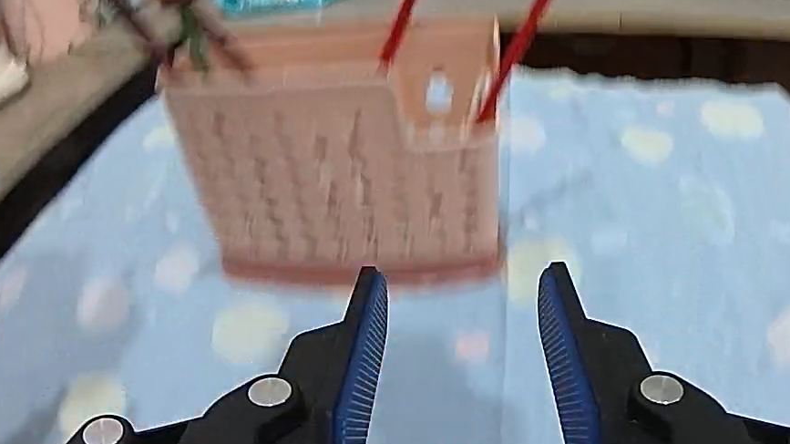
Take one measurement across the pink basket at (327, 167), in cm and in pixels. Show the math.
Real size ≈ 15.5 cm
Edge pixels: (328, 25), (338, 283)
Size in the image = √((338 - 328)² + (283 - 25)²) = 258 px
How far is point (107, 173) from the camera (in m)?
0.452
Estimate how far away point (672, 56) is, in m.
0.749
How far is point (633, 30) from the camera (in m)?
0.625
